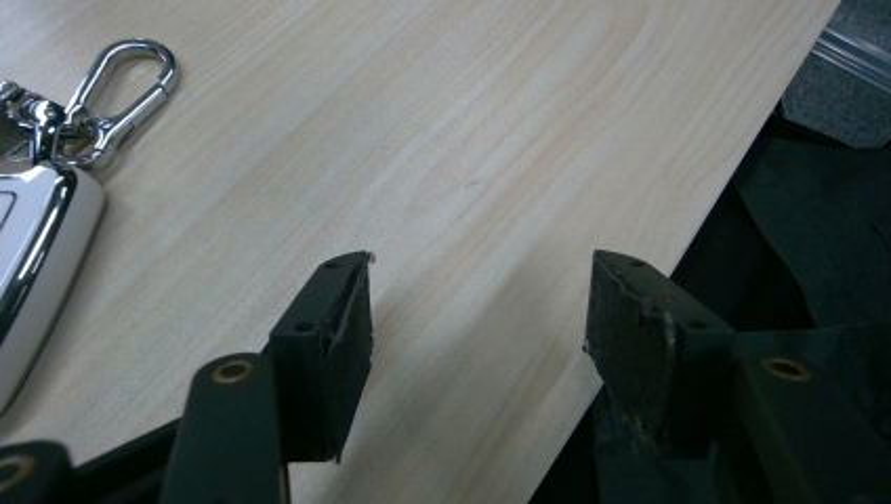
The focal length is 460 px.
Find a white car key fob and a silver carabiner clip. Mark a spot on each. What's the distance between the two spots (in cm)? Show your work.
White car key fob: pixel (51, 194), depth ≈ 10.8 cm
Silver carabiner clip: pixel (106, 131), depth ≈ 12.5 cm
Gap across the image ≈ 2.0 cm
Depth gap = 12.5 - 10.8 = 1.7 cm
Total distance = √(gap across the image² + depth gap²) = √(2.0² + 1.7²) = 2.6 cm
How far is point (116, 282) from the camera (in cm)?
11.6
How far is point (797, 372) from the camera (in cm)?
6.1
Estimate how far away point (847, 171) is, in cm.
25.8
